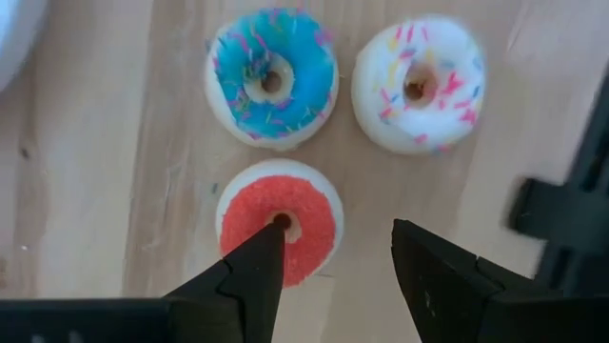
Query: Reading this photo right to left, which comes first, the white sprinkled donut located at (x=420, y=76) or the tiny red donut located at (x=278, y=193)?
Result: the white sprinkled donut
Query: Reading the picture like a line of English text, which of the tiny red donut located at (x=278, y=193) or the white sprinkled donut located at (x=420, y=76) would you reach last?
Result: the white sprinkled donut
Query: If this picture were rotated 90 degrees clockwise, which of the white sprinkled donut located at (x=420, y=76) or the tiny red donut located at (x=278, y=193) would be further left?
Result: the tiny red donut
